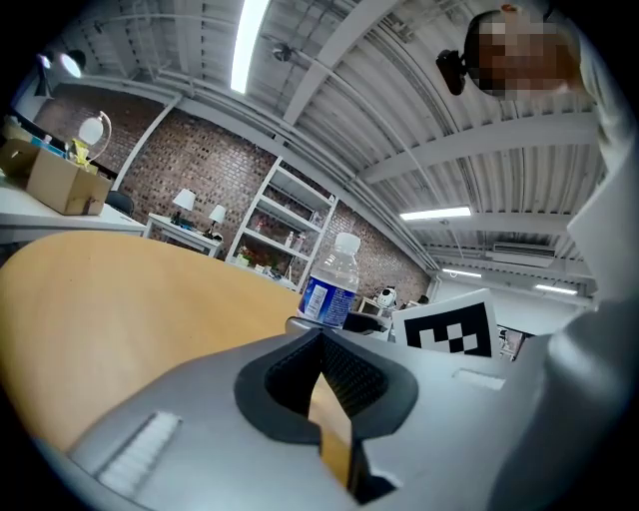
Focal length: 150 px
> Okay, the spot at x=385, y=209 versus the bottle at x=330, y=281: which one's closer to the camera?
The nearer one is the bottle at x=330, y=281.
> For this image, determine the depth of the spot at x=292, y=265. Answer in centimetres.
255.3 cm, roughly.
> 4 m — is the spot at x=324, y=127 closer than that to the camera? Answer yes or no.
yes
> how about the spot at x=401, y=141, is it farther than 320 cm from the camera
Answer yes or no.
no
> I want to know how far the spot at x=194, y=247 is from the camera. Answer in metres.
Somewhere near 1.294 m.
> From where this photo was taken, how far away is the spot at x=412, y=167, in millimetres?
The depth is 1705 mm.
